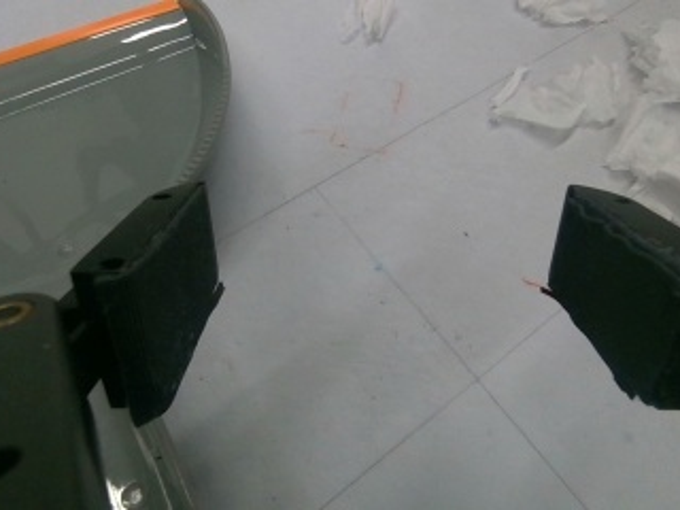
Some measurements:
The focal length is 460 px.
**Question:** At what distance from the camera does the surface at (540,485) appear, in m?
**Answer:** Roughly 0.129 meters

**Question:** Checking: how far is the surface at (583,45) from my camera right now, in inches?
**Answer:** Roughly 8.4 inches

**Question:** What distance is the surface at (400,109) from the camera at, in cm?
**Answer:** Roughly 19.7 centimeters

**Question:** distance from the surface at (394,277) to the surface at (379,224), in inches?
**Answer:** Roughly 0.9 inches

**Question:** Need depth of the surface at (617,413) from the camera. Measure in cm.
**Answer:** Roughly 13.8 centimeters

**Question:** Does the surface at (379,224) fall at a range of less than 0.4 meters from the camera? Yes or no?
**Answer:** Yes

